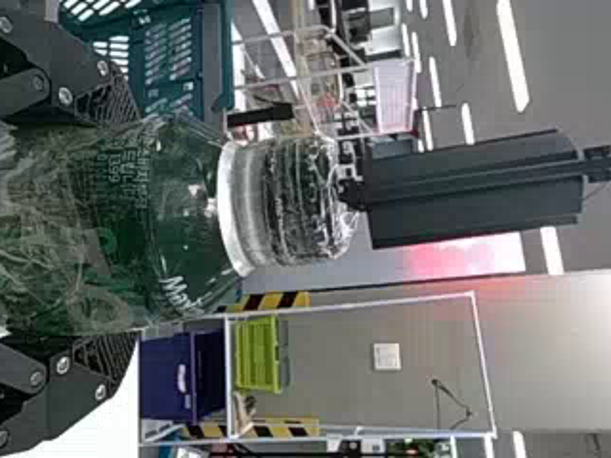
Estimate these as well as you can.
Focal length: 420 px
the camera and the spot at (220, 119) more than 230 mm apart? yep
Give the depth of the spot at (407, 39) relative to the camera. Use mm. Close to 8593 mm.
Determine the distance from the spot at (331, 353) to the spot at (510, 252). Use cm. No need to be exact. The distance is about 101 cm.
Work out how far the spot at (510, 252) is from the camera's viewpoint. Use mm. Somewhere near 2035 mm.
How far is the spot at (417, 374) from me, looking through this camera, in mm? 1993 mm or so.
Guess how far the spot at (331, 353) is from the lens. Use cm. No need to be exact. It's 210 cm away.
